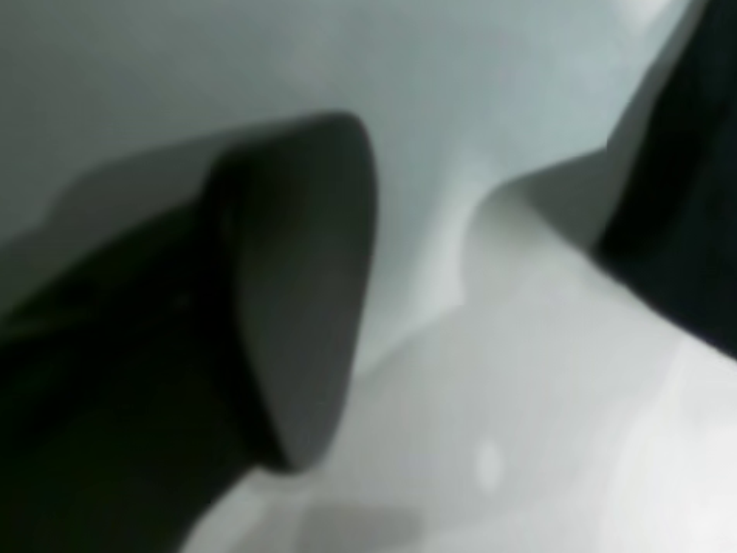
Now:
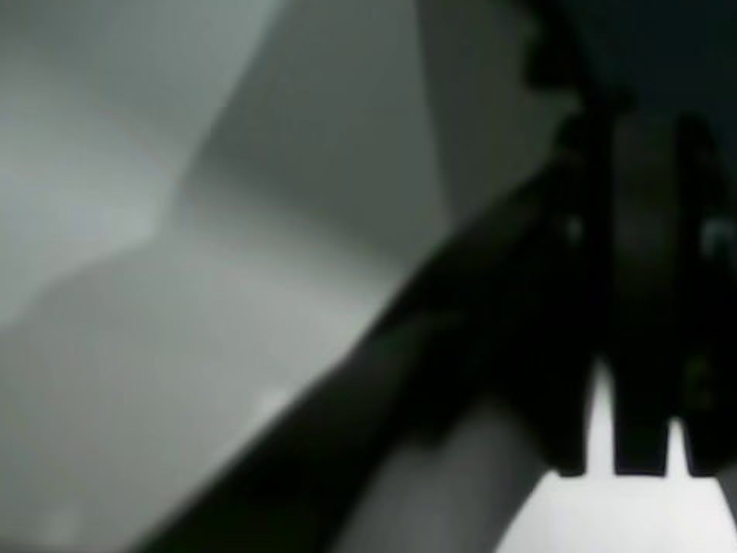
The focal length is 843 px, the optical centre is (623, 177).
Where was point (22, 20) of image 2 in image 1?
[85, 93]
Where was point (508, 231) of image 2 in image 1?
on the gripper
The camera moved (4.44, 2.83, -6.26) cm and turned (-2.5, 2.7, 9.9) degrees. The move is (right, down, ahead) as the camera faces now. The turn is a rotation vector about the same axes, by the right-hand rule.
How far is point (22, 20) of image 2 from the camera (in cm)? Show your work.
Same point in image 1: (85, 93)
Lens distortion: small
With the camera's turn undone = (85, 93) rotated by (2.5, -2.7, -9.9) degrees = (16, 153)
Shift in y = 153 - 20 = 133 px
Pixels from centre = 153 - 177 = -24 px
Depth = (focal length · move down - pixels from centre · move ahead) / shift = (843 · 2.83 - (-24) · (-6.26)) / 133 = (2385.69 - 150.24) / 133 = 2235.45 / 133 = 16.8 cm
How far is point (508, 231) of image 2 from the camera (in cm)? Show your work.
Same point in image 1: it moves with the camera, so can't triangulate
Depth ≈ 9.2 cm
